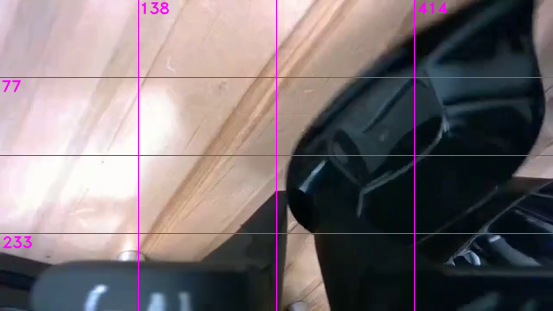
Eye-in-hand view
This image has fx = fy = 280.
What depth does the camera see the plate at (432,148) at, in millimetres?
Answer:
122
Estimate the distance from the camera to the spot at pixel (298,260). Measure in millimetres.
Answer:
154
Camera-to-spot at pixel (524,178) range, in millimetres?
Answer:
138
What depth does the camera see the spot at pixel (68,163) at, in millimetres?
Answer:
98
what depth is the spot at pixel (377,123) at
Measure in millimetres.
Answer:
112
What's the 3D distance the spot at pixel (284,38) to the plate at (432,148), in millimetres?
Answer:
80
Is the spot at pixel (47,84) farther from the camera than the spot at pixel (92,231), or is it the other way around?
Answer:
spot at pixel (92,231)
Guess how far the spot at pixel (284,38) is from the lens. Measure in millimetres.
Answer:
94
